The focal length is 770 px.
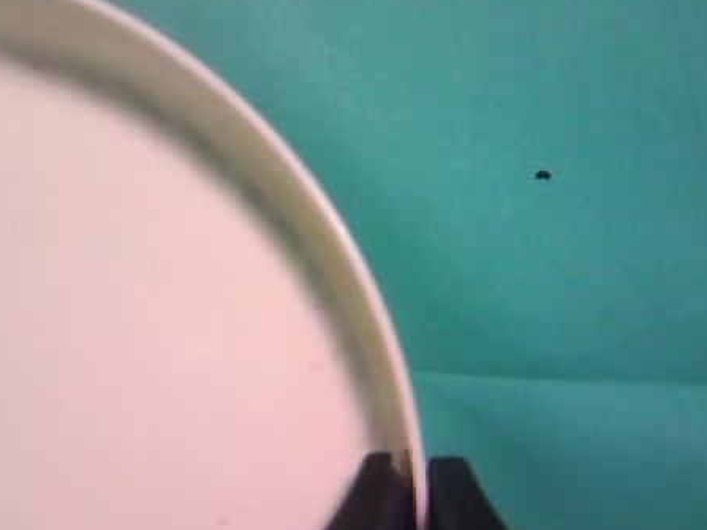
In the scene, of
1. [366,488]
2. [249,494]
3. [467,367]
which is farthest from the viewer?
[467,367]

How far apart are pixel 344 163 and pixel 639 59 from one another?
0.081 m

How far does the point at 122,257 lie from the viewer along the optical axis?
13.8 cm

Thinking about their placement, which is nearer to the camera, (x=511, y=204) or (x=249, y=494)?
(x=249, y=494)

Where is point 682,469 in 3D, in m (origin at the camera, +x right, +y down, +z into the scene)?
(0.084, 0.052, 0.191)

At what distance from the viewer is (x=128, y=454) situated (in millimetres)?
135

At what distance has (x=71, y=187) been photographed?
0.139 meters

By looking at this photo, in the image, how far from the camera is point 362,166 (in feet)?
0.630

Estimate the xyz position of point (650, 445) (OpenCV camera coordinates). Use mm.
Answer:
(75, 46, 192)

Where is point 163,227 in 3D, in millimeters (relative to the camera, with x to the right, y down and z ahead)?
(-33, -7, 139)

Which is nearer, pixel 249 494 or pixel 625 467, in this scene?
pixel 249 494

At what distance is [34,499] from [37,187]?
5.3 centimetres

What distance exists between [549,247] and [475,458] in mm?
56

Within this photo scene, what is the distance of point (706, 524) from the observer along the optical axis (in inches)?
7.49

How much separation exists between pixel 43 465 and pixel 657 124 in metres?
0.160

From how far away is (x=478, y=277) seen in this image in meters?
0.192

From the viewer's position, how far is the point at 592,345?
19.3 cm

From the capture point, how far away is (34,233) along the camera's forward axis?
5.46 inches

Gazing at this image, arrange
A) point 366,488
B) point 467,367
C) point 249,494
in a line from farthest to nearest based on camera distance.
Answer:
1. point 467,367
2. point 249,494
3. point 366,488

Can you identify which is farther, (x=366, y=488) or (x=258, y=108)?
(x=258, y=108)

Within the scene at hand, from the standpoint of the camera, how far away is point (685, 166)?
0.643ft

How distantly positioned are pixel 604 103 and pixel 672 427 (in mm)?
85

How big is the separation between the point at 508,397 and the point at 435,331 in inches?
0.98
